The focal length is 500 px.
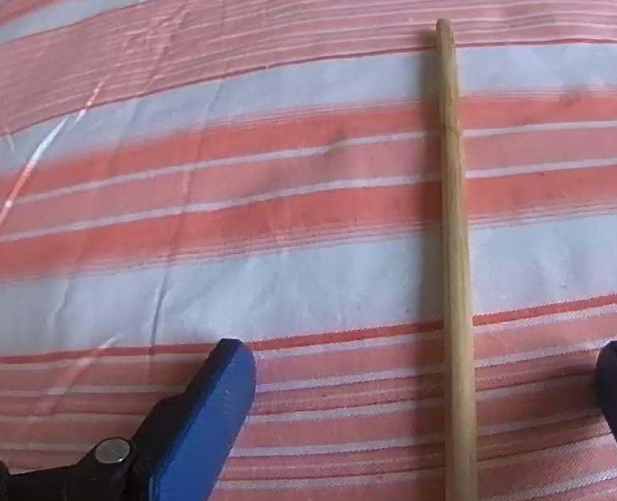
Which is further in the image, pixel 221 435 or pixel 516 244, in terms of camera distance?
pixel 516 244

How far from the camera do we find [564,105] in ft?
0.484

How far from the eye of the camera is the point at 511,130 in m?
0.146

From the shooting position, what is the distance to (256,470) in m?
0.109

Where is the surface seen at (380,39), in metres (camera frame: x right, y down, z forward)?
(0.026, -0.082, 0.181)

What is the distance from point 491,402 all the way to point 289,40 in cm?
15.5

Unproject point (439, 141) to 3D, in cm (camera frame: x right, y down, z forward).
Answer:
(4.0, -3.4, 14.9)

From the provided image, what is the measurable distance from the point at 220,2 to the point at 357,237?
5.99 inches

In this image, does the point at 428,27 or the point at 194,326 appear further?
the point at 428,27

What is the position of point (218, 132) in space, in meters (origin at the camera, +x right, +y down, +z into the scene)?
(-0.032, -0.040, 0.169)

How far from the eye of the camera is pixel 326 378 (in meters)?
0.118

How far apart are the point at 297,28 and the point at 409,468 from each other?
169 millimetres

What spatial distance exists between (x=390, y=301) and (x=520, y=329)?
1.31 inches

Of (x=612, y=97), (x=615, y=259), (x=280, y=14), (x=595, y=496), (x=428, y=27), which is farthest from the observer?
(x=280, y=14)

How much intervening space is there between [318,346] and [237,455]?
34mm

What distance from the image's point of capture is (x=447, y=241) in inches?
5.12

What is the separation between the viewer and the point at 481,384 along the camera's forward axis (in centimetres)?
10.9

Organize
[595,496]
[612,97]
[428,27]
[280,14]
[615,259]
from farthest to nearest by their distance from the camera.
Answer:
[280,14]
[428,27]
[612,97]
[615,259]
[595,496]

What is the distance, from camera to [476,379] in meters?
0.110

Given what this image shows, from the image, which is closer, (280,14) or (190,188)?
(190,188)

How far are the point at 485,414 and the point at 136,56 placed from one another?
201 mm

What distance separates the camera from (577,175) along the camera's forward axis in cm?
13.2

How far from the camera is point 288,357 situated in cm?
12.3
